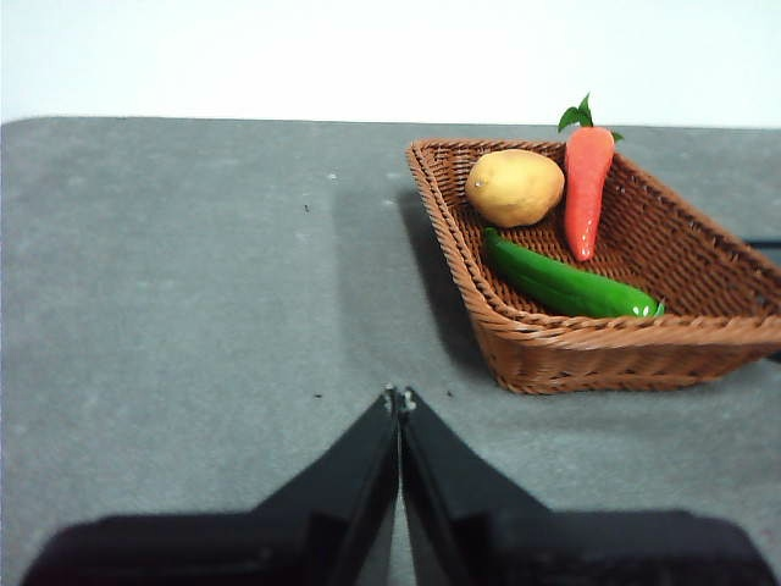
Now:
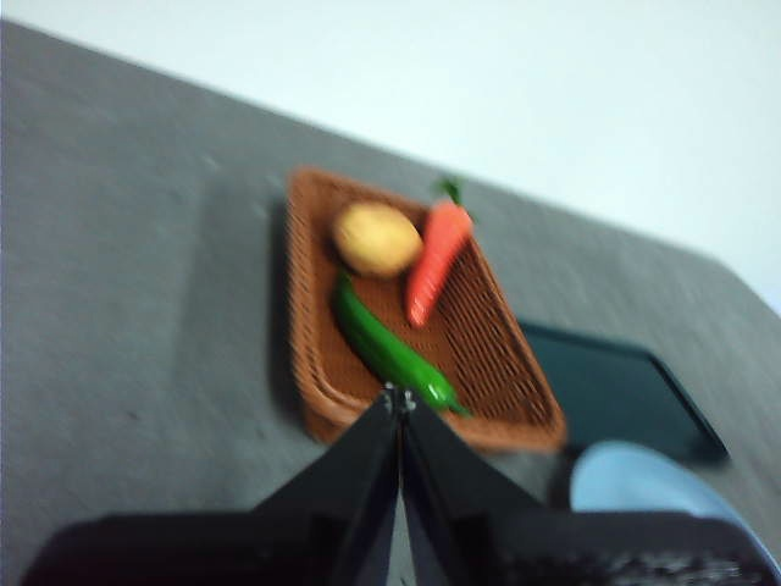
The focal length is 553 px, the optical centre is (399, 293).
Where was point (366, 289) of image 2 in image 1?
[519, 237]
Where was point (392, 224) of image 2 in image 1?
[526, 160]
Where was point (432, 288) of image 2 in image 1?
[592, 214]
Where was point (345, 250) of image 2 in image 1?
[485, 203]
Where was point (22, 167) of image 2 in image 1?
[168, 215]
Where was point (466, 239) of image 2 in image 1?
[616, 159]
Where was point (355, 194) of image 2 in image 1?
[478, 150]
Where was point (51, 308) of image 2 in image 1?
[218, 317]
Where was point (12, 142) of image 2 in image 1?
[156, 198]
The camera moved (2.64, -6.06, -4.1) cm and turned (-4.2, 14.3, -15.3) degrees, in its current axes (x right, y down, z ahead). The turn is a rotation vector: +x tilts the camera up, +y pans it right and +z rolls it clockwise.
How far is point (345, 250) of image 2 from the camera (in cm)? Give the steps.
In image 1: (485, 203)
Lens distortion: small
With the camera's turn undone = (485, 203) rotated by (4.2, -14.3, 15.3) degrees = (374, 170)
Parallax in y = 170 - 250 = -80 px
Pixels from centre = 170 - 293 = -123 px
Depth = (focal length * move down - pixels from centre * move ahead) / parallax = (553 * (-6.06) - (-123) * (-4.1)) / (-80) = (-3351.18 - 504.3) / (-80) = -3855.48 / (-80) = 48.2 cm
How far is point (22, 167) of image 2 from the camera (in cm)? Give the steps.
In image 1: (168, 215)
Lens distortion: small
With the camera's turn undone = (168, 215) rotated by (4.2, -14.3, 15.3) degrees = (20, 70)
Parallax in y = 70 - 167 = -97 px
Pixels from centre = 70 - 293 = -223 px
Depth = (focal length * move down - pixels from centre * move ahead) / parallax = (553 * (-6.06) - (-223) * (-4.1)) / (-97) = (-3351.18 - 914.3) / (-97) = -4265.48 / (-97) = 44.0 cm
